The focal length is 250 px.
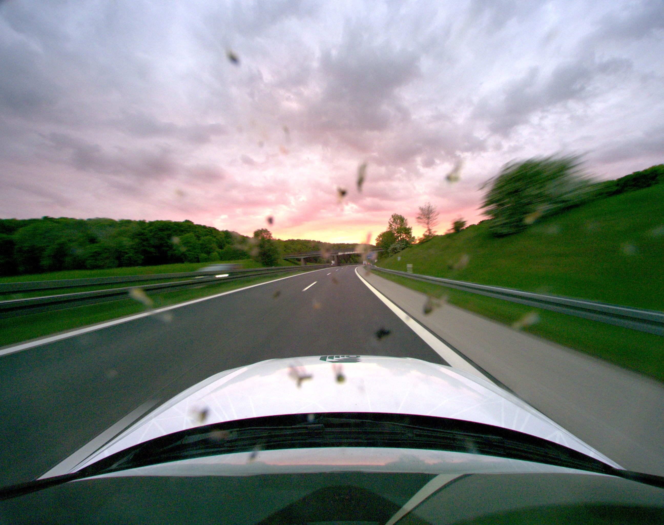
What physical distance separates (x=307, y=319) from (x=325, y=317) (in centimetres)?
54

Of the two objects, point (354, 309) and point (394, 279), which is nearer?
point (354, 309)

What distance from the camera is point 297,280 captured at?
2192cm

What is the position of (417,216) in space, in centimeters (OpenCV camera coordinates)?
(1671, -913, 5152)

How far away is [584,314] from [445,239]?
34.3m

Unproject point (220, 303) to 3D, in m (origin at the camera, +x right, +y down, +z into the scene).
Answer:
(-4.43, 1.61, 9.48)

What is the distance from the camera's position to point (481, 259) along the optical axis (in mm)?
15453

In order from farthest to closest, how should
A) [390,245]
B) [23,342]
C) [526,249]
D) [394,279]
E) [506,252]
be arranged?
[390,245]
[394,279]
[506,252]
[526,249]
[23,342]

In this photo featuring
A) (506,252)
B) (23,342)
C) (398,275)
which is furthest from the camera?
(398,275)

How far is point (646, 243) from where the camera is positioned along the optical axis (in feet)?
27.2

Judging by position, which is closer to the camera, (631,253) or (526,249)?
(631,253)

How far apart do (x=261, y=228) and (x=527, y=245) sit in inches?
2851

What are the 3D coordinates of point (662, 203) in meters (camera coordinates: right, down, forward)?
(13.33, -2.32, 10.18)

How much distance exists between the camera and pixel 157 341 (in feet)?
16.3

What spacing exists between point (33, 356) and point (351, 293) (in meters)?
9.75

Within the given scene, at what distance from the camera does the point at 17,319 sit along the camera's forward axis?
560 cm

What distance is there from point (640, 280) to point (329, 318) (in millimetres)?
8725

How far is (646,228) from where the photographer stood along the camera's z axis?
30.2 ft

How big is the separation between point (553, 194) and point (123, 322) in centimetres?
2397

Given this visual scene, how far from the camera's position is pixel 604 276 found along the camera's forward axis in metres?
7.76

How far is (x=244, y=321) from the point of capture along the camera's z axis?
21.4 ft

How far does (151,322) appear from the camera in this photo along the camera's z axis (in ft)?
21.4

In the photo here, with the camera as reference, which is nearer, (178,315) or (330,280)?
(178,315)
